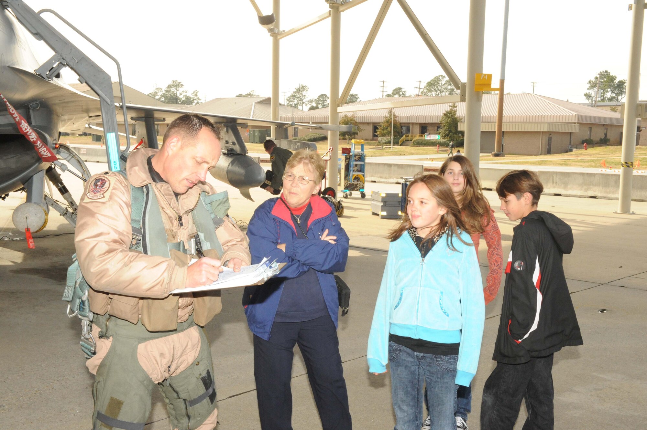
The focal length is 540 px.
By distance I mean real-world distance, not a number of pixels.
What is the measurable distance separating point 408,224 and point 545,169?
1127 inches

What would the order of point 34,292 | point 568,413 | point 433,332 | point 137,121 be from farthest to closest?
point 137,121
point 34,292
point 568,413
point 433,332

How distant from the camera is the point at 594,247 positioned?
10383 mm

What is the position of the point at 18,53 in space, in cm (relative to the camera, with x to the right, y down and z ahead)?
(-381, -202, 672)

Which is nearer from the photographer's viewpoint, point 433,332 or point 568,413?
point 433,332

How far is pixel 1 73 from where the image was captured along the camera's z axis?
6.00 meters

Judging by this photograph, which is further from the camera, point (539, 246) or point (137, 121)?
point (137, 121)

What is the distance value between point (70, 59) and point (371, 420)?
512 cm

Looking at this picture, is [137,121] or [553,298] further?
[137,121]

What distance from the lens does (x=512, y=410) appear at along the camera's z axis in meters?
3.23

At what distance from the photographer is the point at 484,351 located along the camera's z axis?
526cm

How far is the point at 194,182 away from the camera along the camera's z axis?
2.47 m

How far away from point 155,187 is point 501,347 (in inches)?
86.5

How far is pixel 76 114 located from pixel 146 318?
7670mm

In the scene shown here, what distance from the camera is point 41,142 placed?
629cm

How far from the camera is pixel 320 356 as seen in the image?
330 cm

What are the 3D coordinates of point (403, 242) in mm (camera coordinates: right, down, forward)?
(467, 159, 3152)

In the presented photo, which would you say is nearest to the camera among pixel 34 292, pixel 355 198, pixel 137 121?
pixel 34 292

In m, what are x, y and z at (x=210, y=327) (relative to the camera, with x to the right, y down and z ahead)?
(-1.23, 1.22, 5.86)

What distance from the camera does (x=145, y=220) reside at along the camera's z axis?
240 cm

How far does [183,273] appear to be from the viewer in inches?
86.9

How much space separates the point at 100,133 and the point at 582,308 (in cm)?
1203

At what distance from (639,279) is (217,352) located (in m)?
6.39
